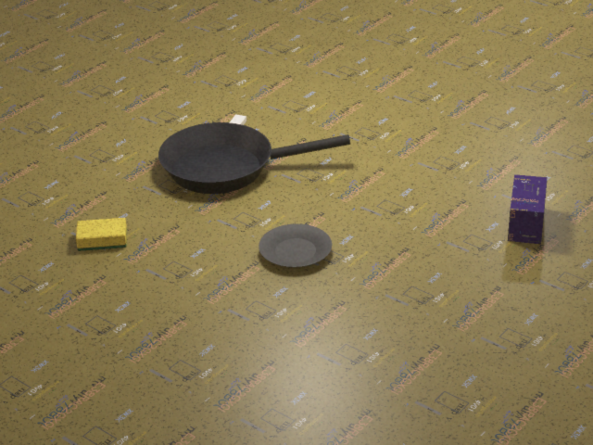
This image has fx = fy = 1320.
Prompt: How far from the camera would you say the sponge located at (101, 234) is? Use m.
Response: 2.58 m.

Prompt: How far away does the pan located at (226, 156) sit from the point where this was shot? Use m.
Response: 2.85 m.

Prompt: From this vantage point, how far off is the plate located at (295, 245)? Use m.
Response: 2.58 m.

Prompt: In this picture, how far from the camera is the box located at (527, 209)? Use m.
Response: 2.53 m.

Prompt: From where the camera sits, does the spot at (283, 304) lie nearer than the spot at (362, 20)?
Response: Yes.

